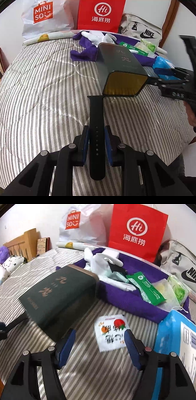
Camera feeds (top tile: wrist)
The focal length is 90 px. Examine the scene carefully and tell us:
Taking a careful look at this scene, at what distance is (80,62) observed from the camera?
234 millimetres

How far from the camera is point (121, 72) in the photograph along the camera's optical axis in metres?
0.133

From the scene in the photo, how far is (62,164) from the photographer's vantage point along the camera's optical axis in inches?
2.01

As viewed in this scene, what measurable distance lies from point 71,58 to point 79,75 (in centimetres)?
7.7

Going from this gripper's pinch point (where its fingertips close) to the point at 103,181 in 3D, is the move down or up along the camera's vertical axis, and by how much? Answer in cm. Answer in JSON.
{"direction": "down", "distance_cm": 7.4}

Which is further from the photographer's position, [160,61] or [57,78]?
[160,61]

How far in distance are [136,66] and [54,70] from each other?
7.17 inches

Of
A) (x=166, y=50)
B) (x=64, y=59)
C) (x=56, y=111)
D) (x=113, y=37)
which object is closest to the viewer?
(x=56, y=111)

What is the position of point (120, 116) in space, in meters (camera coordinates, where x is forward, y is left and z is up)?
(0.159, -0.039, -0.033)

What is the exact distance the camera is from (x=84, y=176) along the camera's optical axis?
94mm

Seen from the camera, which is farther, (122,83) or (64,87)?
(64,87)

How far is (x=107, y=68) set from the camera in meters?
0.138

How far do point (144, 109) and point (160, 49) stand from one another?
58.6 cm

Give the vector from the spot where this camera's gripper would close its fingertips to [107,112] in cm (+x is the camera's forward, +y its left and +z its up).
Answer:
(3.2, -2.0, 1.9)

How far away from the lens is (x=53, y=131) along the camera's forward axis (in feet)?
0.406

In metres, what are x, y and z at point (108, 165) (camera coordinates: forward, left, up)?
(0.108, -0.016, -0.098)

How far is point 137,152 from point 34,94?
7.69 inches

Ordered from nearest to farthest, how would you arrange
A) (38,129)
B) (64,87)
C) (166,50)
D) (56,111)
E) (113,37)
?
(38,129), (56,111), (64,87), (113,37), (166,50)

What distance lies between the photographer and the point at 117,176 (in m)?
0.099

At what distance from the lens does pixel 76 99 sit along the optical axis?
0.163 meters

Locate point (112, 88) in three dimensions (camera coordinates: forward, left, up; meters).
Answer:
(0.162, -0.026, 0.017)

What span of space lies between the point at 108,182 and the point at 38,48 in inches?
17.02

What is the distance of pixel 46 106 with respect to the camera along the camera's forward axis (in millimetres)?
146

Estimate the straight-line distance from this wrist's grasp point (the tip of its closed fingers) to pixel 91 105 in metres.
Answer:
0.039

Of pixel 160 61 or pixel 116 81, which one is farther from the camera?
pixel 160 61

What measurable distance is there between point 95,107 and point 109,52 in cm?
10.9

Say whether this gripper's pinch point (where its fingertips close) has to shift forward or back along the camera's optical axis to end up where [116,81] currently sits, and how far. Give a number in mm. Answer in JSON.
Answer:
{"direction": "forward", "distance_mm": 22}
